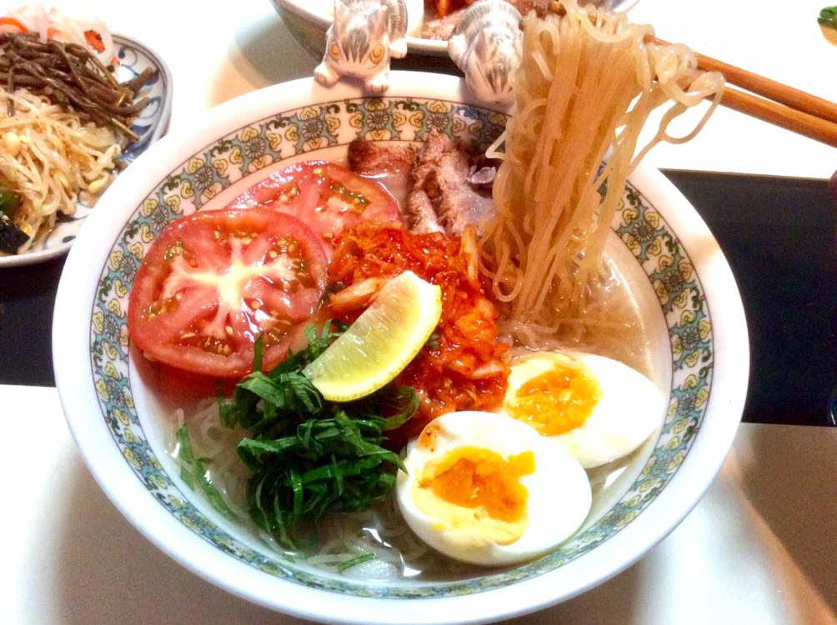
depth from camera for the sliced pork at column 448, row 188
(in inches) 11.1
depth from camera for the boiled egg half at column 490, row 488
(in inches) 8.1
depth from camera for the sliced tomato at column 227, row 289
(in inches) 9.4
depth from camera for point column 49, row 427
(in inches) 9.4
